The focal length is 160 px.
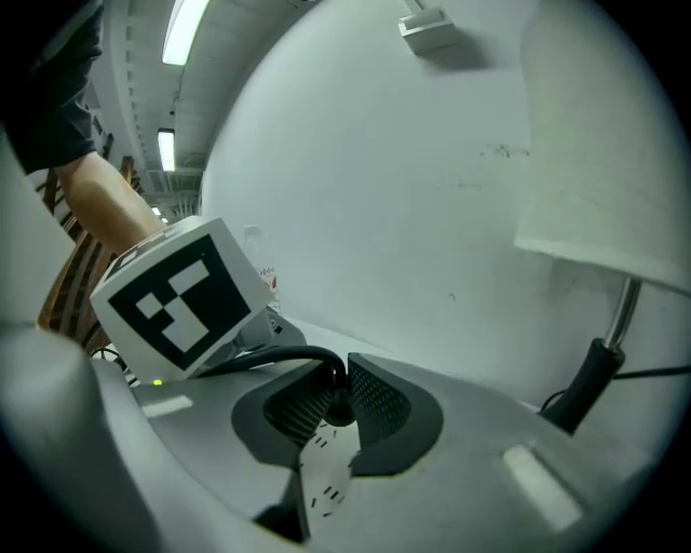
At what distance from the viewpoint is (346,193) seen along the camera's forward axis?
271mm

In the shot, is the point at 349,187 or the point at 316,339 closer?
the point at 349,187

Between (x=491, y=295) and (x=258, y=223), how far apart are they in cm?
63.4

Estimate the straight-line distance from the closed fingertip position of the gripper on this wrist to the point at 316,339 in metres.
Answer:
0.229

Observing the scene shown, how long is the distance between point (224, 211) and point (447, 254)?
121.0cm

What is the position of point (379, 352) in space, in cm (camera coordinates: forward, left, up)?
(26.8, -6.2, -13.8)

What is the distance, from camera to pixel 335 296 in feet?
1.085

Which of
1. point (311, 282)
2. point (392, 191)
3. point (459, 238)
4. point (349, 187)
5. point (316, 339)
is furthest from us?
point (311, 282)

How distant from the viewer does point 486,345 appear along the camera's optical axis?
164 mm

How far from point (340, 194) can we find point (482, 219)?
0.735 ft

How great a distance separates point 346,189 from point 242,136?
804mm

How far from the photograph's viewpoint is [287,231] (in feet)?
1.333

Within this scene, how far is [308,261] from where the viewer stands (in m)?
0.368

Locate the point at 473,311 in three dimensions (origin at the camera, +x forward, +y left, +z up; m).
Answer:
(0.174, -0.164, -0.047)

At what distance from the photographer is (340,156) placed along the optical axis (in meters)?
0.263

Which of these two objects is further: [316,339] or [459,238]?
[316,339]

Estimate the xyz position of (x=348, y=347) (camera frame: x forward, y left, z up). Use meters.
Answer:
(0.289, -0.007, -0.136)

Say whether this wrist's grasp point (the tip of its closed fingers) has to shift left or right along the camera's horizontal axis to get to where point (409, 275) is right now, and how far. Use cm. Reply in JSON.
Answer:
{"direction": "right", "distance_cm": 10.1}

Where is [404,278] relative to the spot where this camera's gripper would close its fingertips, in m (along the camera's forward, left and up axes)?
(0.124, -0.095, 0.048)

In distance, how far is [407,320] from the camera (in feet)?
0.776

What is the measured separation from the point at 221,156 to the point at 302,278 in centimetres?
131.2

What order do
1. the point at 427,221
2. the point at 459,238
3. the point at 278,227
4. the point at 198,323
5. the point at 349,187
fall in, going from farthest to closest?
the point at 278,227, the point at 349,187, the point at 427,221, the point at 459,238, the point at 198,323

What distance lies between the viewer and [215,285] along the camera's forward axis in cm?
6.6

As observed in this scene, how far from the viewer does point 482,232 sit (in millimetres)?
155

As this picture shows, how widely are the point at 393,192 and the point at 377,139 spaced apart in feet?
0.316

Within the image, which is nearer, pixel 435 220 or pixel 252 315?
pixel 252 315

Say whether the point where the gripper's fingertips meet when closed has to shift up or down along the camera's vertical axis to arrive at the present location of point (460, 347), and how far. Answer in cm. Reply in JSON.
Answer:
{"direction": "down", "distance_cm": 4.8}
